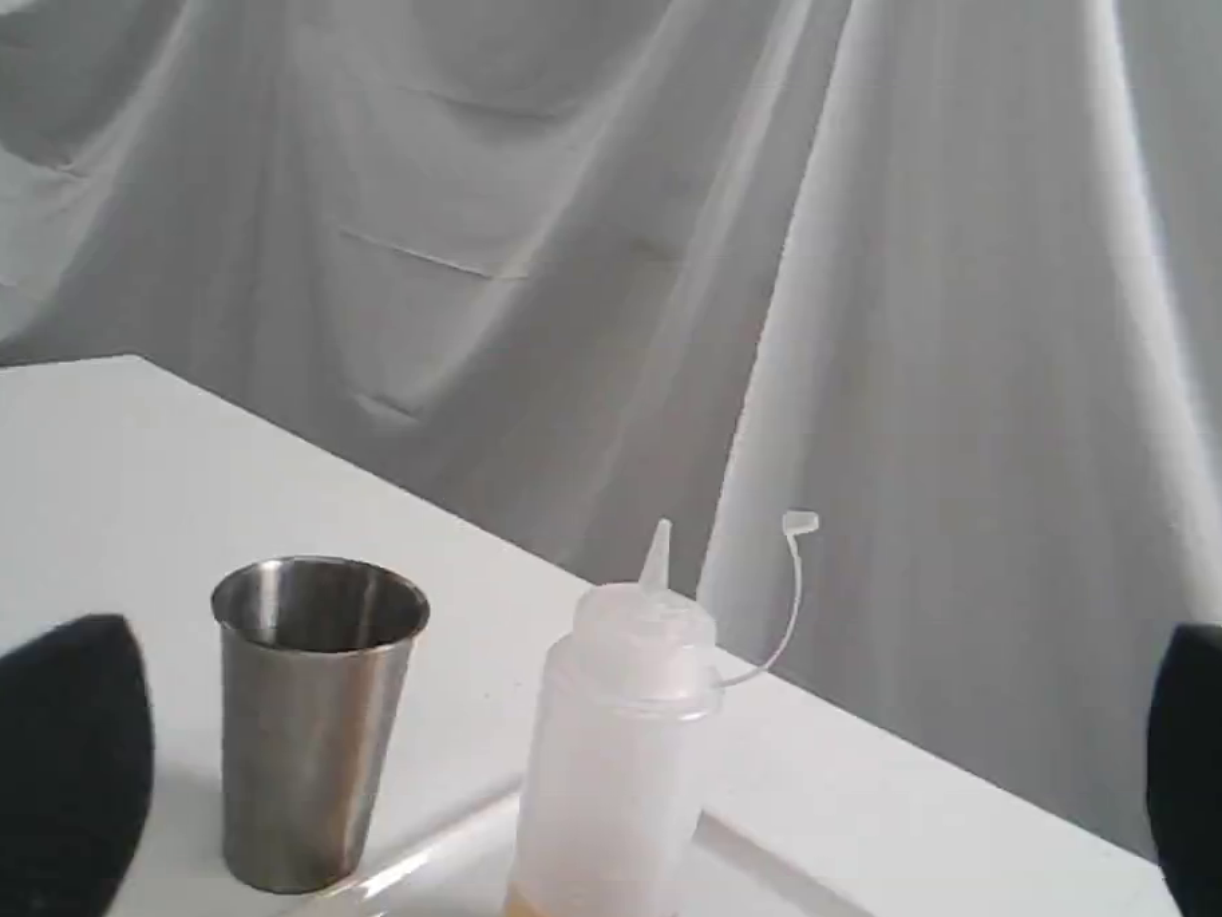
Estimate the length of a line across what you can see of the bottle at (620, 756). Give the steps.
Real size ≈ 7.0 cm
Edge pixels: (535, 724), (705, 789)
Size in the image = √((705 - 535)² + (789 - 724)²) = 182 px
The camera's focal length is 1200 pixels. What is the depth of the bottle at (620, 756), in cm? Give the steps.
Depth = focal length · real size / size in the image = 1200 · 7.0 / 182 = 46.2 cm
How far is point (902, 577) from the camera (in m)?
1.376
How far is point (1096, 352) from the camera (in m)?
1.221
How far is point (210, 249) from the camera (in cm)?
186.0
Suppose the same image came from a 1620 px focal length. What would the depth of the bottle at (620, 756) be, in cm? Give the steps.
Depth = focal length · real size / size in the image = 1620 · 7.0 / 182 = 62.3 cm
